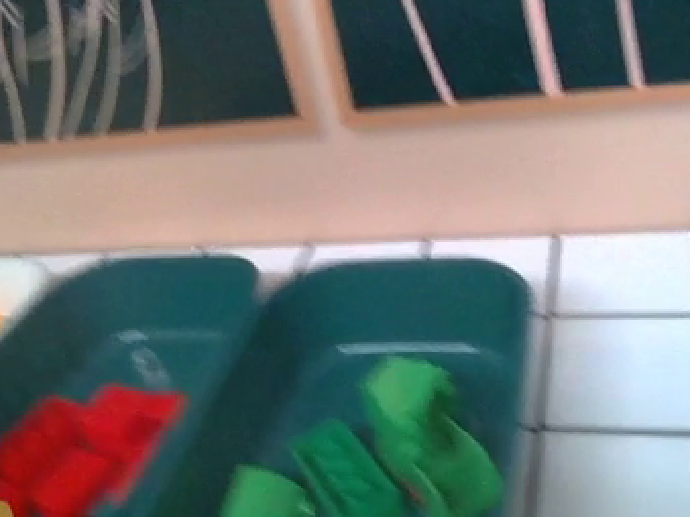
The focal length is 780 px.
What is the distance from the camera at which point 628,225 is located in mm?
558

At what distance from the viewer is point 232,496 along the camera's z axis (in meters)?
0.409

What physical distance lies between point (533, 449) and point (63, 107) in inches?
18.10

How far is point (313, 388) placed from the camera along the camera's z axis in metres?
0.485

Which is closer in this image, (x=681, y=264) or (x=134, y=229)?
(x=681, y=264)

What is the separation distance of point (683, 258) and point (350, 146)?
251mm

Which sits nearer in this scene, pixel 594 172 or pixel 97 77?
pixel 594 172

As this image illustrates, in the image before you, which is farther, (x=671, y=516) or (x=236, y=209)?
(x=236, y=209)

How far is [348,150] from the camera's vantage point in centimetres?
58.9

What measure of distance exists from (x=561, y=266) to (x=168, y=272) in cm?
27.4

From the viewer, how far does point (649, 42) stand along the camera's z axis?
0.485 meters

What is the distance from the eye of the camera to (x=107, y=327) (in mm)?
562

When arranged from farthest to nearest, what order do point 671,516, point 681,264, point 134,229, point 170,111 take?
point 134,229, point 170,111, point 681,264, point 671,516

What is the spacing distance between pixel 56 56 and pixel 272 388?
1.098 ft

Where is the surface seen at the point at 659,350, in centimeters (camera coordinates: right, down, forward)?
(18.7, 5.5, 45.2)

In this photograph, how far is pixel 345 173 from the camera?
0.601m

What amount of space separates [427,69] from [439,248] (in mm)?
139

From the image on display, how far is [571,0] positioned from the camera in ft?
1.587

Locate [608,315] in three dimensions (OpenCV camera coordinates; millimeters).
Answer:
(169, 36, 490)

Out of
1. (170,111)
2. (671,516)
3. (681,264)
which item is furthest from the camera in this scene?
(170,111)

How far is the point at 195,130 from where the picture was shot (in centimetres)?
61.7

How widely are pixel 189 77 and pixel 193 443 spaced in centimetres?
31.0

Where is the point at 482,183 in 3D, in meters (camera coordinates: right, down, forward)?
(0.102, -0.055, 0.573)
